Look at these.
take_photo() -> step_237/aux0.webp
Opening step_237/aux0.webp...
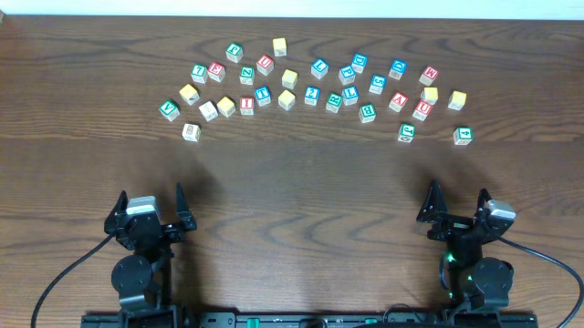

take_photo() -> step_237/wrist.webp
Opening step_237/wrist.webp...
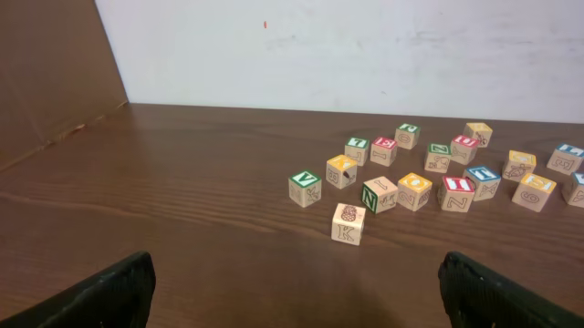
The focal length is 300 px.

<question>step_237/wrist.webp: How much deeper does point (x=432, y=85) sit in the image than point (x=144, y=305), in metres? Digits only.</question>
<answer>0.463</answer>
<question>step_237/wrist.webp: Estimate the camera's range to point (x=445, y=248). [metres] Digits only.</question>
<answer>0.306</answer>
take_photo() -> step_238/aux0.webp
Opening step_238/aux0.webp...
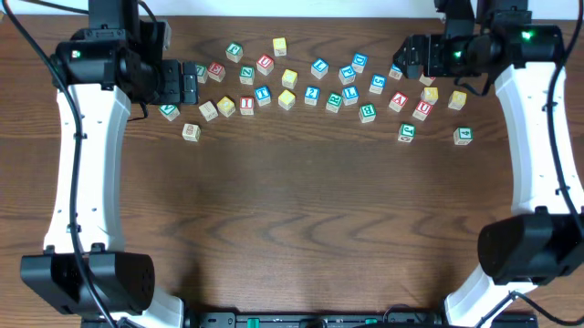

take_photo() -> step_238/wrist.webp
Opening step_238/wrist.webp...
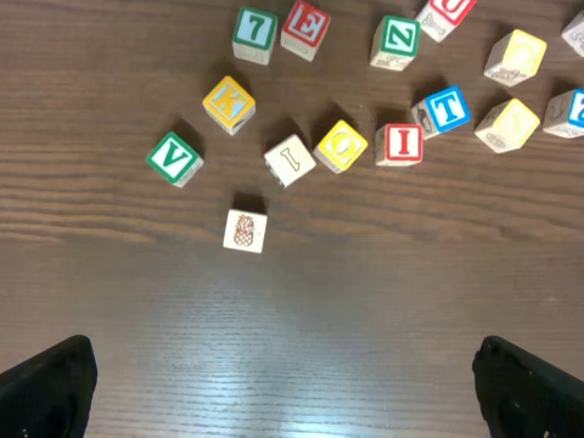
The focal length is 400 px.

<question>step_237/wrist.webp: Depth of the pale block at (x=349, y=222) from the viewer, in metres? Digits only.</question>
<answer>0.300</answer>
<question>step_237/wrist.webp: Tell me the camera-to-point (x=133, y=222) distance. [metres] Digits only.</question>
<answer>0.353</answer>
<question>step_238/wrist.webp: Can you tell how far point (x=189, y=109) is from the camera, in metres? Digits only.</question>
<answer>0.331</answer>
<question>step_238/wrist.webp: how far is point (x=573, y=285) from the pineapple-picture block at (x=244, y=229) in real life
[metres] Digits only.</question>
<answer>0.301</answer>
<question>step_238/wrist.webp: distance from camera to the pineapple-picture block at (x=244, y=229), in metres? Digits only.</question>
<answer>0.305</answer>
